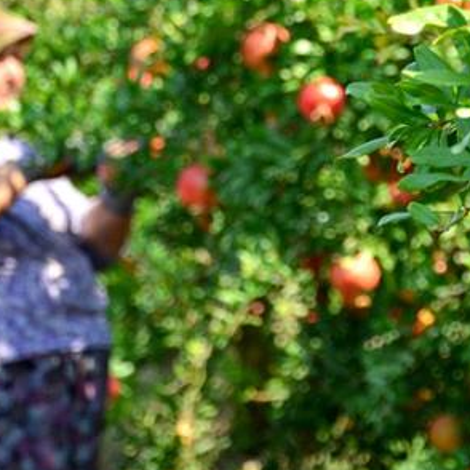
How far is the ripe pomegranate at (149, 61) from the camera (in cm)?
281.8
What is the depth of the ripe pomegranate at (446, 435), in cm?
314.1
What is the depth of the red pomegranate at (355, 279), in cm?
291.4
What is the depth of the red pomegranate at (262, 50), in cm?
252.5
